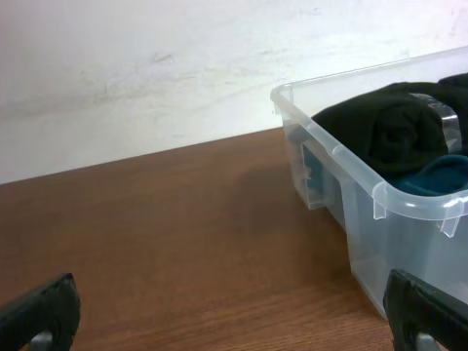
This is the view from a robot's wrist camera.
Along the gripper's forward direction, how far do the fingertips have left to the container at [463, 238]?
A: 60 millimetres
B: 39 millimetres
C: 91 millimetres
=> C
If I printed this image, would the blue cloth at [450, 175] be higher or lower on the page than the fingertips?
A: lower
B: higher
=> B
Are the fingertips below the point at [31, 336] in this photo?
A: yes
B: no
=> B
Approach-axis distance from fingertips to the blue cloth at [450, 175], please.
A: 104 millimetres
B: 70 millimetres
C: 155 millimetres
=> C
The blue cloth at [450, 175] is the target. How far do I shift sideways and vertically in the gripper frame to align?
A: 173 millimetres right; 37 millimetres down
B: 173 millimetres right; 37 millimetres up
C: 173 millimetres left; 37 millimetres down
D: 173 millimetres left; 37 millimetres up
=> A
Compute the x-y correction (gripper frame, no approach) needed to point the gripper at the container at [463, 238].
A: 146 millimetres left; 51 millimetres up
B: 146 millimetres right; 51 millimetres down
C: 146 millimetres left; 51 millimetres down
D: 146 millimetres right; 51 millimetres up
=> B
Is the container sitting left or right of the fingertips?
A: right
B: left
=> A
